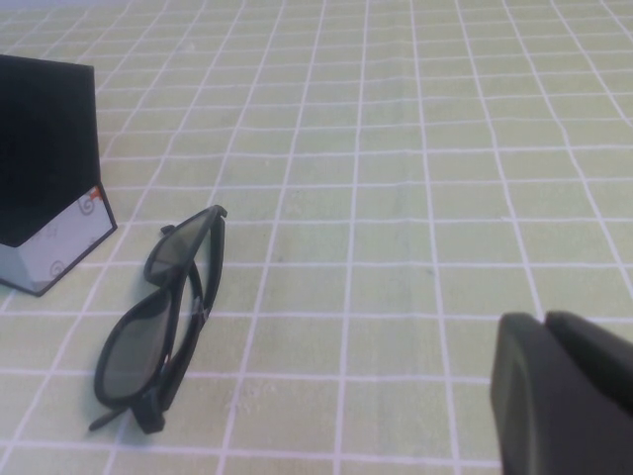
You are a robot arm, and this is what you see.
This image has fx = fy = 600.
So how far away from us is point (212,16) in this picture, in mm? About 667 millimetres from the camera.
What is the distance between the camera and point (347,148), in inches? Around 16.9 inches.
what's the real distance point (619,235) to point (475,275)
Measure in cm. roughly 8.8 centimetres
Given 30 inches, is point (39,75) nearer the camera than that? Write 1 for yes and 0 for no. 1
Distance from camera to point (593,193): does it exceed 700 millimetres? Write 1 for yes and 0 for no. 0
